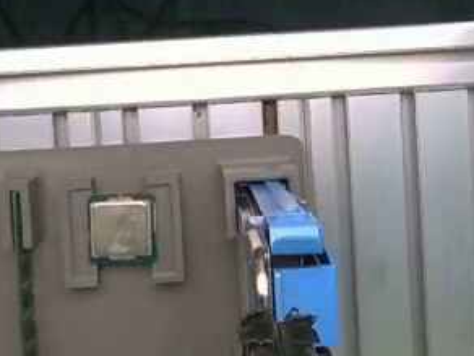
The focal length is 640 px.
<question>Is the processor chip seen at (122, 226) nearer to the camera than the item seen at (289, 239), or the other way round?</question>
<answer>item seen at (289, 239)</answer>
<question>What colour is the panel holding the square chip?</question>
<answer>The panel is grey.</answer>
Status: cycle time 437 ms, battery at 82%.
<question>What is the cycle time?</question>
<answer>437 ms.</answer>
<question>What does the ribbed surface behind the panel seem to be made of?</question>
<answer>It seems to be made of metal.</answer>
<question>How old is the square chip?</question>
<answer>Can't tell from the photo.</answer>
<question>Please estimate how far the item seen at (289, 239) lies from the item seen at (23, 290). (Unit: cm) Digits only.</question>
<answer>19.1</answer>
